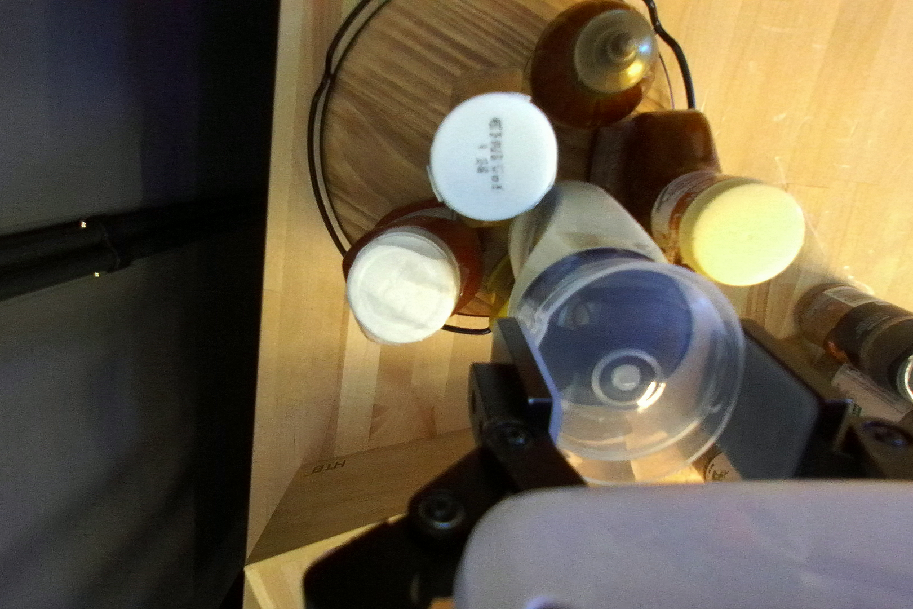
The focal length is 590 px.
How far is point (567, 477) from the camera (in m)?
0.101
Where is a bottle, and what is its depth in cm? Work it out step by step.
Position in the image: (866, 330)
Endpoints: (855, 366), (889, 303)
Apparent size = sqrt((889 - 855)^2 + (366 - 303)^2) = 72 px
Physical size: about 4.4 cm
Depth = focal length * physical size / apparent size = 590 * 4.4 / 72 = 36.1 cm
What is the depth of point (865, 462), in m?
0.107
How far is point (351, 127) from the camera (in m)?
0.420
